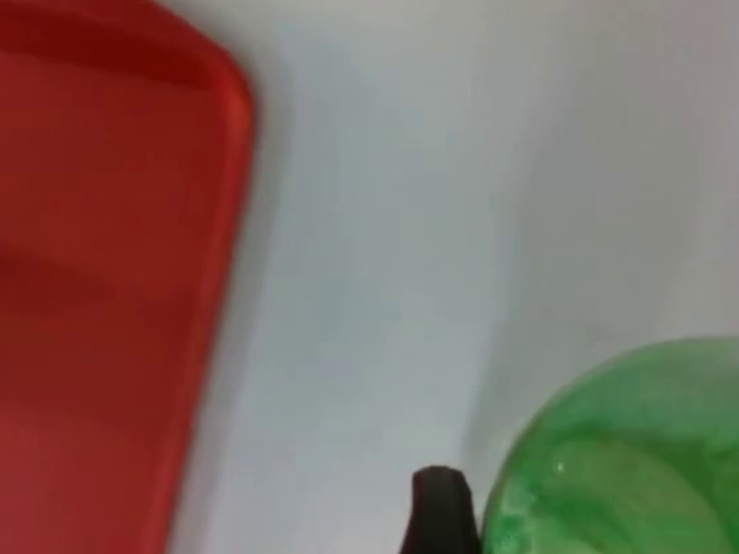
The camera sees the surface at column 97, row 288 at a depth of 0.336 m.
The camera sees the surface at column 16, row 43 at a depth of 0.334 m.
The camera sees the surface at column 554, row 82 at a depth of 0.312 m.
The camera sees the surface at column 355, row 141 at a depth of 0.324 m.
The camera sees the surface at column 553, row 214 at a depth of 0.307 m.
The camera sees the surface at column 471, row 163 at a depth of 0.315 m.
The distance separating the surface at column 554, row 82 and the surface at column 553, row 214 is roughly 0.050 m.
Relative to the camera, the surface at column 300, row 410 sits at a depth of 0.318 m.
